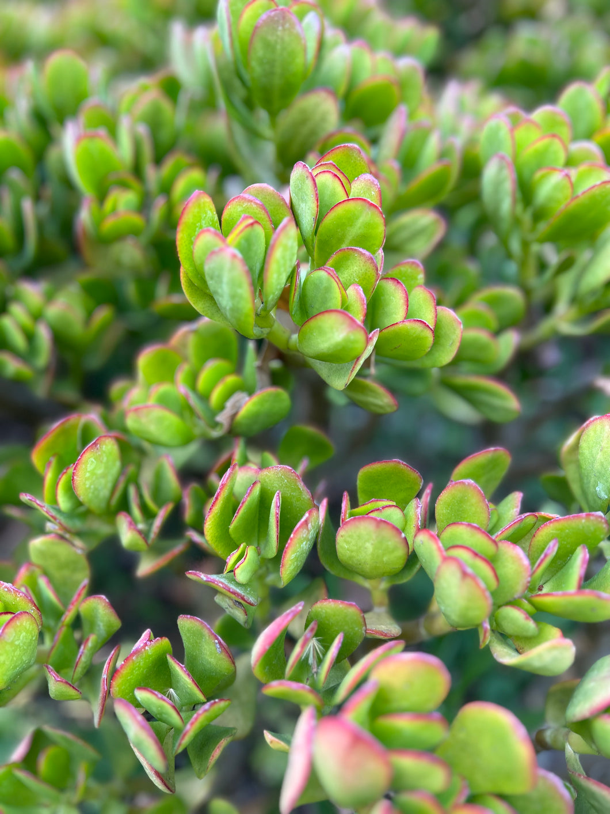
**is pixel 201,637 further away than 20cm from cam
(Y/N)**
Y

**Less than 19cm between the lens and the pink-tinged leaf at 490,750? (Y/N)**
N

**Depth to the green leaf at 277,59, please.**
Close to 42.8cm.

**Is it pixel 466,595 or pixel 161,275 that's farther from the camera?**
Pixel 161,275.

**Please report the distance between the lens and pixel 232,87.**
I'd estimate 45.9cm.

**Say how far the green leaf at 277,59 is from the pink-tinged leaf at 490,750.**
Somewhere around 28.7cm.

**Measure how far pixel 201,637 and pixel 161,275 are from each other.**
Roughly 22.4cm.

